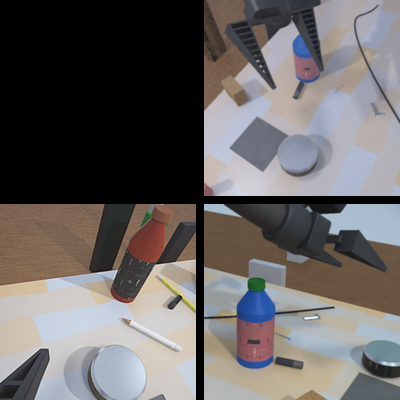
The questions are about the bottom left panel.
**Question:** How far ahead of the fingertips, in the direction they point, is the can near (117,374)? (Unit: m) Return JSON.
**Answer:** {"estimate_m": 0.116}

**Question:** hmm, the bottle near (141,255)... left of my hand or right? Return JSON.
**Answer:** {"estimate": "right"}

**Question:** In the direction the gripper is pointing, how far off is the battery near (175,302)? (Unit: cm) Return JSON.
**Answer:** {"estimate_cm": 30.1}

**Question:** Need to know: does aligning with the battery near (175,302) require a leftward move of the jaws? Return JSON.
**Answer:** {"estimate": false}

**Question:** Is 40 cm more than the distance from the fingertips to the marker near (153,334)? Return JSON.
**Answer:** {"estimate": true}

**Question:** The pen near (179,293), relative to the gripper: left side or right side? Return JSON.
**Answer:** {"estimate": "right"}

